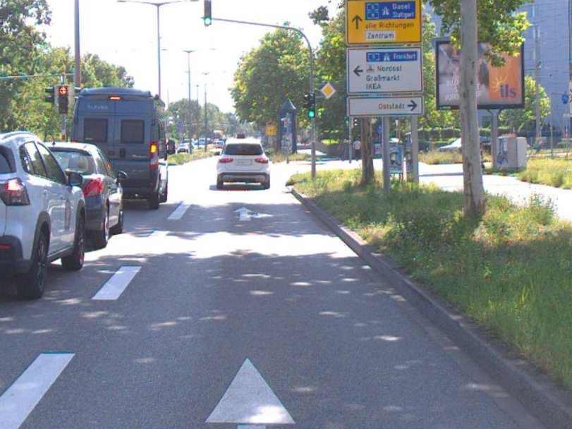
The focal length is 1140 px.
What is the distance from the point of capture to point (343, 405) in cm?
674

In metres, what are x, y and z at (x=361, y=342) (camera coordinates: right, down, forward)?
(0.59, 0.95, 9.01)

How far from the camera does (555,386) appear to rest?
6.64 m

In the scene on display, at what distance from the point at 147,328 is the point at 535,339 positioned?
3.45 metres

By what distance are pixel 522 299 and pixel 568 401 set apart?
2598 mm

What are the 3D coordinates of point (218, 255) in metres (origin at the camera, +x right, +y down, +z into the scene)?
(-0.93, 0.53, 15.79)

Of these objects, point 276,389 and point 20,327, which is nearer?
point 276,389

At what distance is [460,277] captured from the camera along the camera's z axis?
10.9 m

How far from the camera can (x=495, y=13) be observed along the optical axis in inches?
1155

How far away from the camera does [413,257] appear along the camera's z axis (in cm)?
1257

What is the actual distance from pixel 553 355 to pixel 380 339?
7.85ft

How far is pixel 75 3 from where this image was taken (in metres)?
37.1

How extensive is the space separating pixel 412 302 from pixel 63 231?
3.90 metres

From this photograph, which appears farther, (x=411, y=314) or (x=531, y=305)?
(x=411, y=314)

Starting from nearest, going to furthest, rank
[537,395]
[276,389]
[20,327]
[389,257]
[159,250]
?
[537,395] → [276,389] → [20,327] → [389,257] → [159,250]

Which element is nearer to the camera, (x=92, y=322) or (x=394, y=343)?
(x=394, y=343)

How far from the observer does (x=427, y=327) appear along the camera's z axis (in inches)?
385

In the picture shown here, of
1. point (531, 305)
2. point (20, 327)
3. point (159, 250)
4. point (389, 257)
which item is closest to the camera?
point (531, 305)

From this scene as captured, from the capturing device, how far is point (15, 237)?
10667mm

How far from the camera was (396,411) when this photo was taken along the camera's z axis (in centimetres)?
663

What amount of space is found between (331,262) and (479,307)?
604cm

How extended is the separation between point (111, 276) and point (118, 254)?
297 centimetres

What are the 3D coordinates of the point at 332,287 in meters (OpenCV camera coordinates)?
(0.50, 0.75, 12.35)
